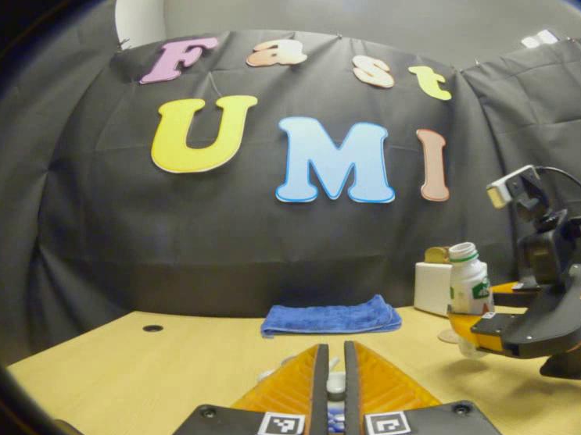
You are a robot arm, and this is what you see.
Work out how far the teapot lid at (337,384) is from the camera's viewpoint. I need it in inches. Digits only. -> 3.2
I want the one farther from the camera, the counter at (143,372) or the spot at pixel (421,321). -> spot at pixel (421,321)
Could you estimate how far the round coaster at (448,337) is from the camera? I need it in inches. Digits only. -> 15.5
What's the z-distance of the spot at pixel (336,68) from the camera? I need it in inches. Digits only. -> 33.3
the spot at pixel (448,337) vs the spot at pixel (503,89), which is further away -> spot at pixel (503,89)
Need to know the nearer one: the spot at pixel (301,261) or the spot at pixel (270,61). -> spot at pixel (301,261)
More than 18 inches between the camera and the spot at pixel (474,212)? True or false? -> true
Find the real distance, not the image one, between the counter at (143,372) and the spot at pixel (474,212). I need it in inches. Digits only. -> 44.4
